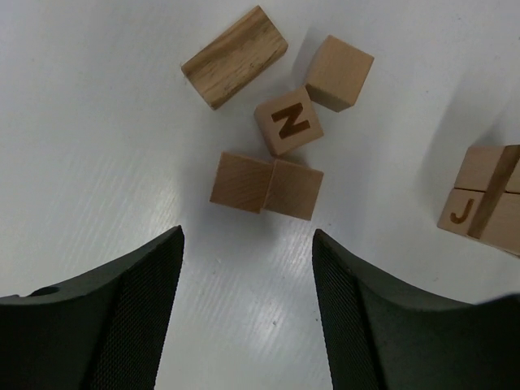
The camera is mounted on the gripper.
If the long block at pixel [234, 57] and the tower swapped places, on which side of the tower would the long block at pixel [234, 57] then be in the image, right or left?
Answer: right
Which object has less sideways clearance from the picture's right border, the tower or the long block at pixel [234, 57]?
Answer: the tower
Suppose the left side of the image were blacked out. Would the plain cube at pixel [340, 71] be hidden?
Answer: no
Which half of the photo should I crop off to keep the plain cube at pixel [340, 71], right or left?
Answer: left
